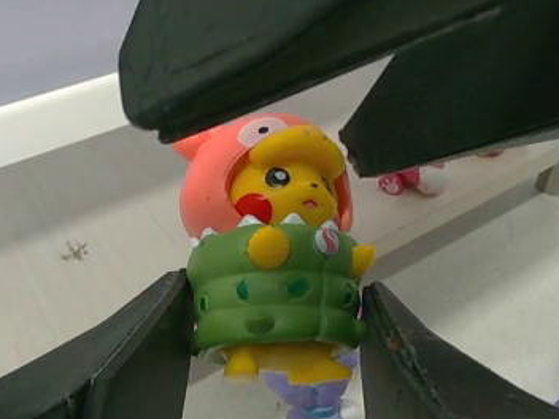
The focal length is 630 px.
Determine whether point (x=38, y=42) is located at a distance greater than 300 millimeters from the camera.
Yes.
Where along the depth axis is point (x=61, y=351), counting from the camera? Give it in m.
0.098 meters or so.
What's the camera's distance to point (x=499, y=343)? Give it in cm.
Somewhere near 37.4 centimeters.
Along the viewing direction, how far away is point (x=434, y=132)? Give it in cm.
Depth: 14.3 centimeters.
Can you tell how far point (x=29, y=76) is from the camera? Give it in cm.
Roughly 60.8 centimeters from the viewpoint.
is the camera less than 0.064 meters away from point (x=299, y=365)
No.
